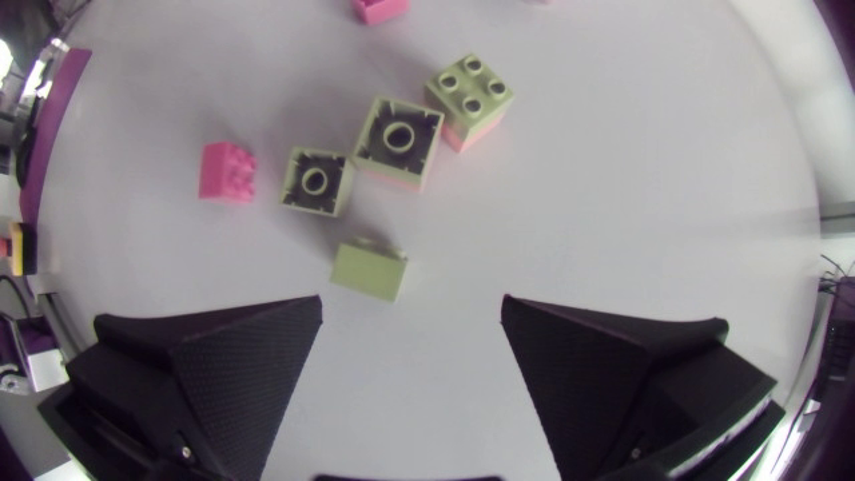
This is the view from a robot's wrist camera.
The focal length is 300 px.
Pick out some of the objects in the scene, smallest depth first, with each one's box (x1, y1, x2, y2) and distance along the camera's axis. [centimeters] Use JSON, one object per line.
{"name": "green toy block", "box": [425, 55, 514, 144], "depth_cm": 12.6}
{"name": "green toy block", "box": [353, 98, 445, 191], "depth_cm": 13.0}
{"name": "green toy block", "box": [331, 238, 407, 302], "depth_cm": 13.3}
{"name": "pink toy block", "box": [199, 142, 256, 203], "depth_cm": 14.0}
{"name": "green toy block", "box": [282, 147, 355, 218], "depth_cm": 14.9}
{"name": "pink toy block", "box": [442, 114, 504, 154], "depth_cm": 15.5}

